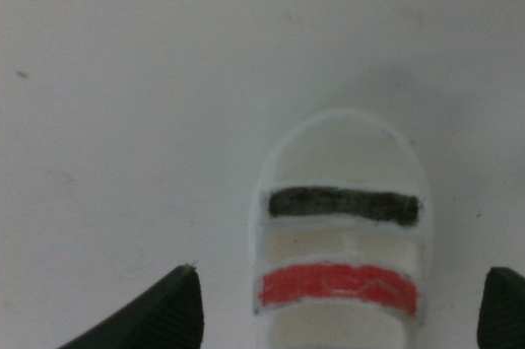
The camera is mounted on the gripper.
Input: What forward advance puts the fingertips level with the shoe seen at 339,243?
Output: Estimated 1.4 centimetres.
